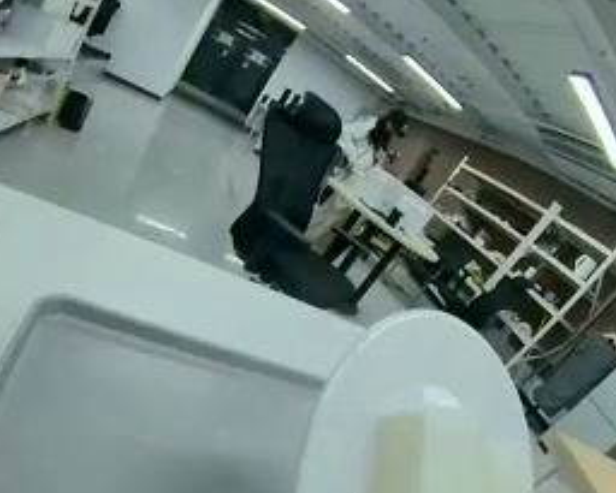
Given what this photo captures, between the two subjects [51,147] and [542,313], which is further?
[542,313]

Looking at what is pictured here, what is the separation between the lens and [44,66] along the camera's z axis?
6.856ft

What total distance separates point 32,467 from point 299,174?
1.583 meters

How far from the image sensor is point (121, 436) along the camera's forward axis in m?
0.178

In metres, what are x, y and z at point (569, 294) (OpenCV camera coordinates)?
(2.658, 0.376, 3.189)

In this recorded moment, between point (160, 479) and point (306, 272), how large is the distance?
1361 mm

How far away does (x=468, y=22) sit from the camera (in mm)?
3314

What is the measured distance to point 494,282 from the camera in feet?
12.130

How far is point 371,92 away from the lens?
5838 millimetres

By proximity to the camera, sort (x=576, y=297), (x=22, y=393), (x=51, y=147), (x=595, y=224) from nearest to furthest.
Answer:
(x=22, y=393), (x=51, y=147), (x=576, y=297), (x=595, y=224)

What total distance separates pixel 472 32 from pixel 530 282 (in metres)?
2.603

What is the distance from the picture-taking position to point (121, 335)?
0.246 meters

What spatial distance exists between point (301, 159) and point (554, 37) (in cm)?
256.2

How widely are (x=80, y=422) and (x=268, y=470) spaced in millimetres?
124

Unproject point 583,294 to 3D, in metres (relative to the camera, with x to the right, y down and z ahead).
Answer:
(2.700, 0.350, 3.018)

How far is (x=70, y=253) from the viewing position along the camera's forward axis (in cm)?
32.8

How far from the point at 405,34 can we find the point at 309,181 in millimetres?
4091

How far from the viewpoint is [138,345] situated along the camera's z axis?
24.6 cm

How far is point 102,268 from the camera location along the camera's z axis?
0.343 m

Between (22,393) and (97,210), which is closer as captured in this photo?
(22,393)

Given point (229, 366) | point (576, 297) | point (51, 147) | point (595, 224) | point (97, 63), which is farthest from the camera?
point (97, 63)

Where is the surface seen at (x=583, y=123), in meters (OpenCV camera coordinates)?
(2.815, -1.427, 3.281)
